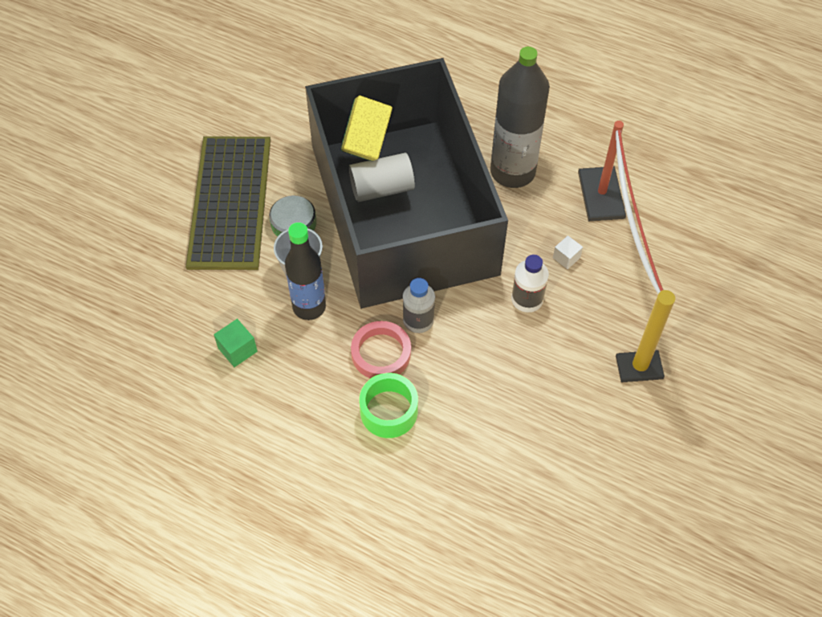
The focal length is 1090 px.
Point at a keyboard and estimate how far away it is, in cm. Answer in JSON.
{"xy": [229, 204], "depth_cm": 201.6}
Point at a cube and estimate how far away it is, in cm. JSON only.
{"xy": [235, 342], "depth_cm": 182.4}
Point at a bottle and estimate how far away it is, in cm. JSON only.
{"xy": [418, 306], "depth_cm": 182.2}
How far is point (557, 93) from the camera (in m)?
2.176
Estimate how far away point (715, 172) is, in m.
2.075
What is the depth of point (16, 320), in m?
1.903
